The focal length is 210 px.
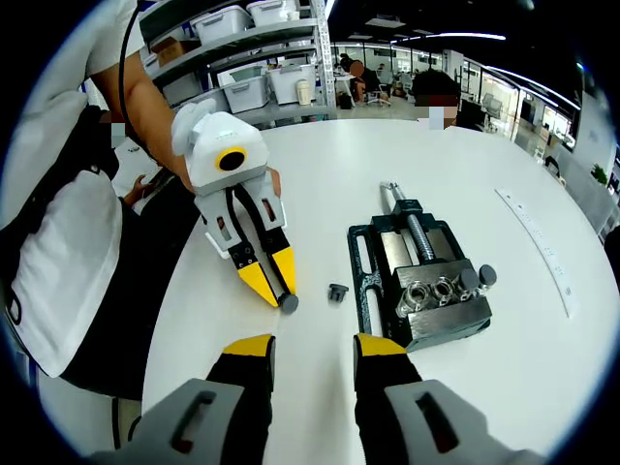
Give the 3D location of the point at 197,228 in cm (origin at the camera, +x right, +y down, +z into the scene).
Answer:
(-18.7, -1.8, 29.2)

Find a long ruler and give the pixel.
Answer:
(542, 246)

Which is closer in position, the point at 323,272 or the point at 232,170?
the point at 232,170

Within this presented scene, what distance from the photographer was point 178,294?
0.691ft

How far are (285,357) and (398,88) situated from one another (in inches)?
215.22

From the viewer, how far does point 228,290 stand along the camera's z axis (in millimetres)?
210

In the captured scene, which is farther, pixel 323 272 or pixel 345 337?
pixel 323 272

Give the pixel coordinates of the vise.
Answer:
(426, 281)

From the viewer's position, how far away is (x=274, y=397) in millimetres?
131

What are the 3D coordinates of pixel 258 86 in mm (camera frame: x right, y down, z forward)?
(-355, -984, 1015)

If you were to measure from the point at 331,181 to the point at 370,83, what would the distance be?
14.220 feet

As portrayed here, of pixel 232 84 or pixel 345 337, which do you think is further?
pixel 232 84

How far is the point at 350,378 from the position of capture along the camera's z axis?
13.9 centimetres

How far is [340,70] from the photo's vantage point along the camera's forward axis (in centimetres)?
306.7

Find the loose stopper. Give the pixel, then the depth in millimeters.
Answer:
(338, 292), 182 millimeters

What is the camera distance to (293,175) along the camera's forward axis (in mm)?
358

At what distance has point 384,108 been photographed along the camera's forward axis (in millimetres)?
3208

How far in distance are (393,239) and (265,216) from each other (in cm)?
13.2

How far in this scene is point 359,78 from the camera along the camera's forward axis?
3.075 meters

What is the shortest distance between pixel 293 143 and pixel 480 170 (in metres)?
0.464
